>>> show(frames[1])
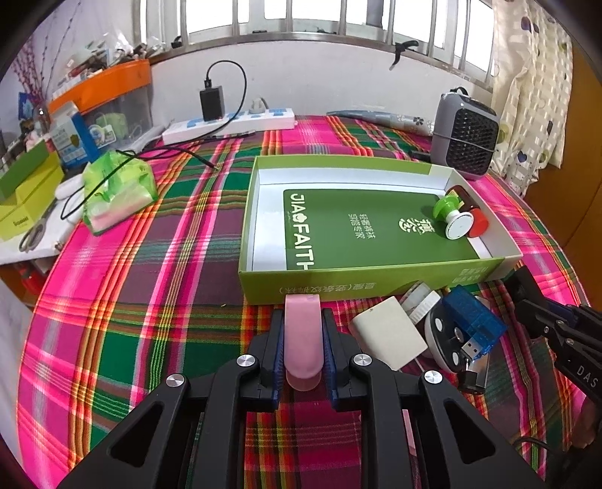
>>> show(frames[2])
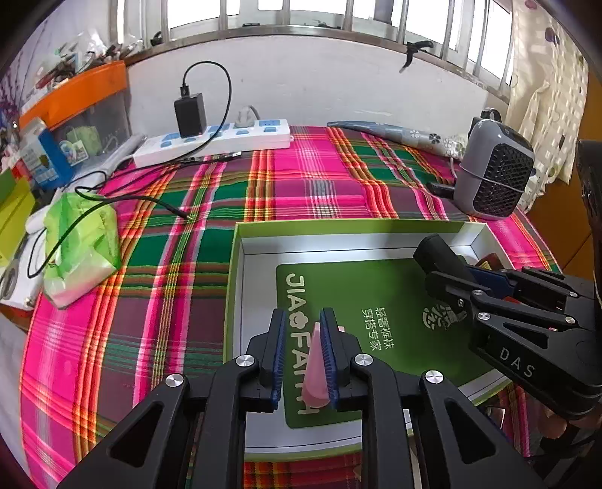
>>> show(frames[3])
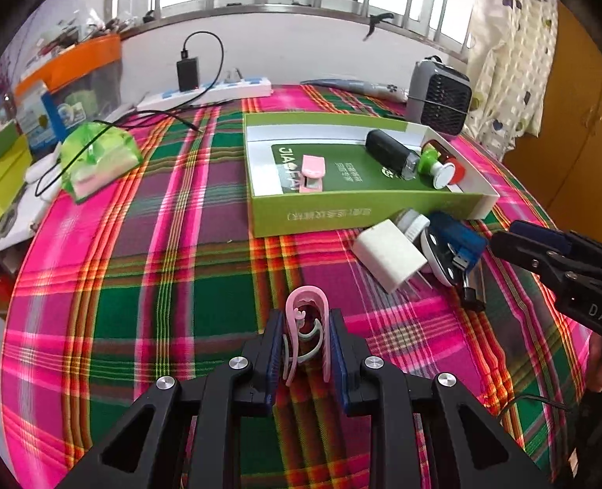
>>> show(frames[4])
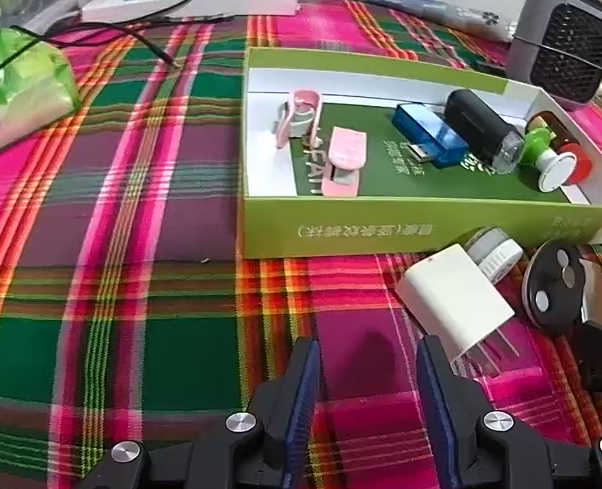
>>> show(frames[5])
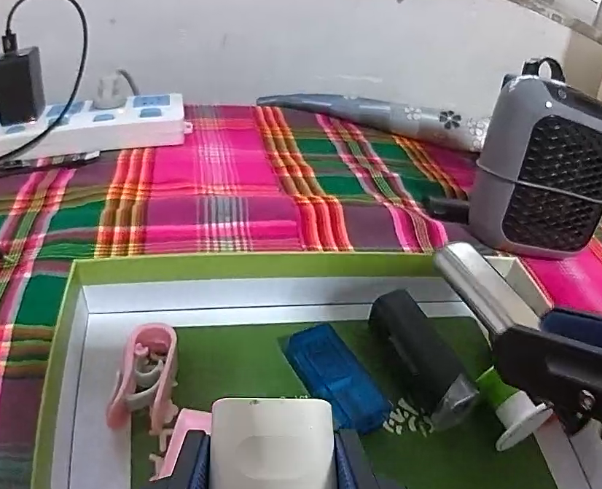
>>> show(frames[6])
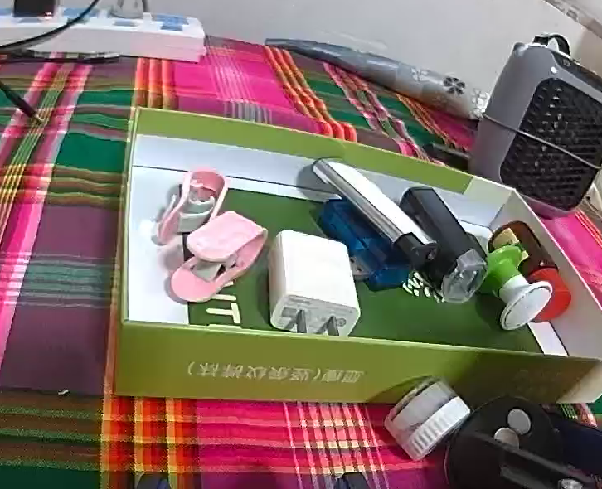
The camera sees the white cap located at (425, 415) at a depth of 6.3 inches.
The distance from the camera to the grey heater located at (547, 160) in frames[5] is 10.3 inches.
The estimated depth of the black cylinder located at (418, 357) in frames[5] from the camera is 7.2 inches.
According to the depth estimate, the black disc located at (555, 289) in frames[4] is 5.9 inches from the camera.
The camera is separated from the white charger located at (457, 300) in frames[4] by 5.4 inches.
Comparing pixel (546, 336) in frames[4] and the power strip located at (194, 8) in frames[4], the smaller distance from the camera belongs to pixel (546, 336) in frames[4].
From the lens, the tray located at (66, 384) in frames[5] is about 6.0 inches away.
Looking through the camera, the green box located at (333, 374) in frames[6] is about 6.4 inches away.
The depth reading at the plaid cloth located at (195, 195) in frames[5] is 11.9 inches.
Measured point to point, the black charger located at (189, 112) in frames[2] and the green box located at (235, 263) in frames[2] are 10.7 inches apart.
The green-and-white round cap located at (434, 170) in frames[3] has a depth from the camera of 8.4 inches.
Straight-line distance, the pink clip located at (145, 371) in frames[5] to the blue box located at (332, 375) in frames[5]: 3.1 inches.
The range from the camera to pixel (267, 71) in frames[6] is 18.1 inches.
